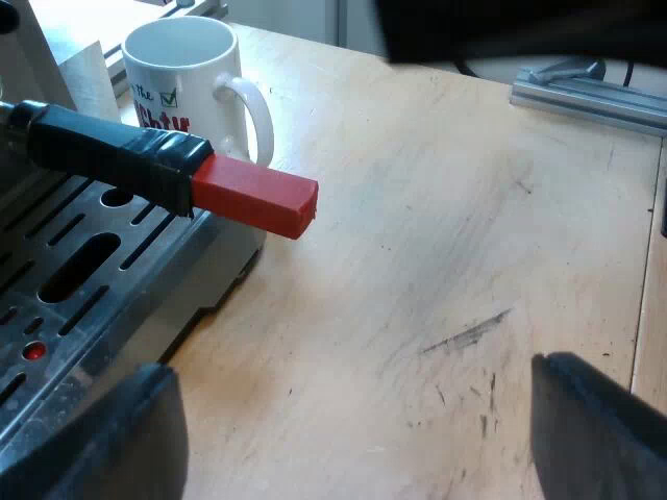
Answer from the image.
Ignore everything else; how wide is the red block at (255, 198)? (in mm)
About 24 mm across.
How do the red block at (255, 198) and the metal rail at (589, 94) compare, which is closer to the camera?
The red block.
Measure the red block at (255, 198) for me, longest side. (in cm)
Probably 4.9 cm.
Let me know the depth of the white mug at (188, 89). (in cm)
43.4 cm, roughly.
